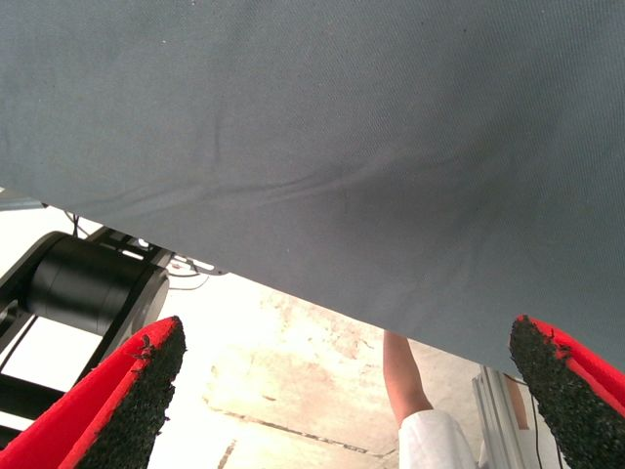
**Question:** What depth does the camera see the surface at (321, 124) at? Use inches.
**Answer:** The estimated depth of the surface at (321, 124) from the camera is 7.3 in.

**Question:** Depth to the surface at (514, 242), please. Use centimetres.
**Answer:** In camera coordinates, the surface at (514, 242) has a depth of 21.7 cm.

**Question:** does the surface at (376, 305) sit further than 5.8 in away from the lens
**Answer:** Yes.

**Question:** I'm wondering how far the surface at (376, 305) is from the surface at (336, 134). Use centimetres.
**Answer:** Going straight from the surface at (336, 134) to the surface at (376, 305) covers 12.7 cm.

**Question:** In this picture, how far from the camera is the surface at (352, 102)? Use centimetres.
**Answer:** Seen from the camera, the surface at (352, 102) lies at a depth of 17.8 cm.

